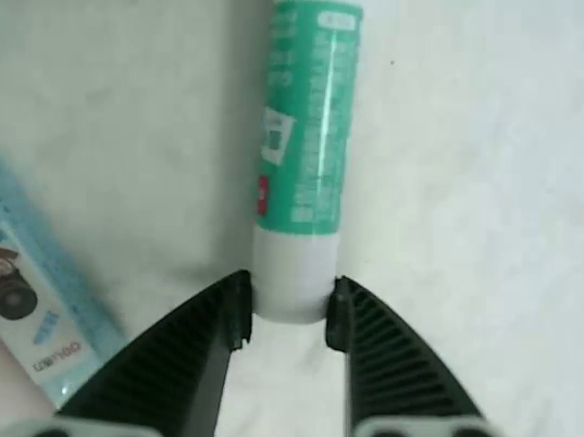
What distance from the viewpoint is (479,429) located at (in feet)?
0.260

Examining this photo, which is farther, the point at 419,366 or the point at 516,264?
the point at 516,264

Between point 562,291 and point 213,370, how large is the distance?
0.336 ft

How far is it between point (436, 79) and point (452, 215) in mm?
36

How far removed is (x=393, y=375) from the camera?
0.093 metres

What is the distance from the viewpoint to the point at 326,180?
0.365ft

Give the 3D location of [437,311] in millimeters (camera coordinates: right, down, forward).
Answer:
(41, 26, 139)

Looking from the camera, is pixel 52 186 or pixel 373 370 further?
pixel 52 186

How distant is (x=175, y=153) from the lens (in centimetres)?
12.1

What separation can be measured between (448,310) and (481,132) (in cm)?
5.0

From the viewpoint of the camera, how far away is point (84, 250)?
124 millimetres

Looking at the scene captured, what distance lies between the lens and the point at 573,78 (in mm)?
127

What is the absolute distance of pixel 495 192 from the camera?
0.434 ft

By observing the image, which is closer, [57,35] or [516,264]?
[57,35]

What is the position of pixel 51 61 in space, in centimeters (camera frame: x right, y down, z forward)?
(-5.6, -3.7, 11.5)

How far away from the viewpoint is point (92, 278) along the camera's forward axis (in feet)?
0.413

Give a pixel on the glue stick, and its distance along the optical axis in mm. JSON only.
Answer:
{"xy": [303, 145], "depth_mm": 108}

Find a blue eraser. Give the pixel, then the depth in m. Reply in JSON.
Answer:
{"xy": [11, 263], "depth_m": 0.116}

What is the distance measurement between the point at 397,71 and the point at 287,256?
54mm
